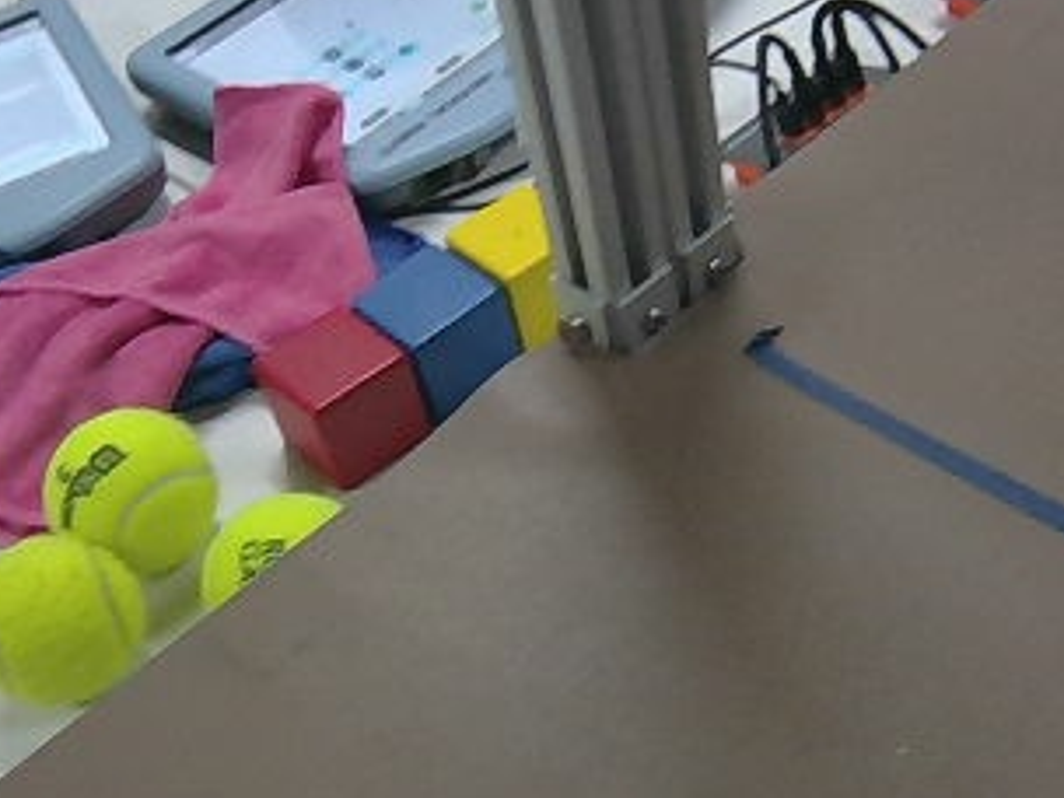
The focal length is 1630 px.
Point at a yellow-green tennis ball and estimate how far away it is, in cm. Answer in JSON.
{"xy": [50, 617], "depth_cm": 58.8}
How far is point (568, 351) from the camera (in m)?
0.574
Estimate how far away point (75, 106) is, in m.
0.869
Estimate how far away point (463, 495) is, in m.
0.533
